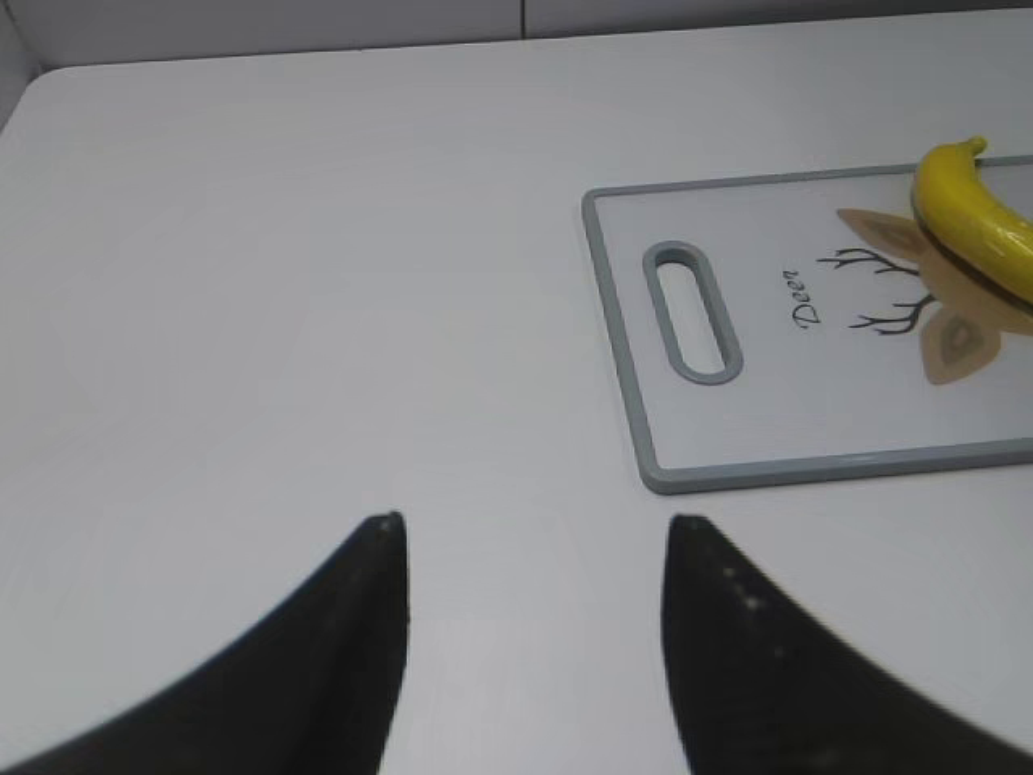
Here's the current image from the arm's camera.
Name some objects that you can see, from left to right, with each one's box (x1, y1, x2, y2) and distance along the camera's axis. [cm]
white cutting board: [583, 168, 1033, 494]; 43.3 cm
yellow banana: [914, 137, 1033, 304]; 46.8 cm

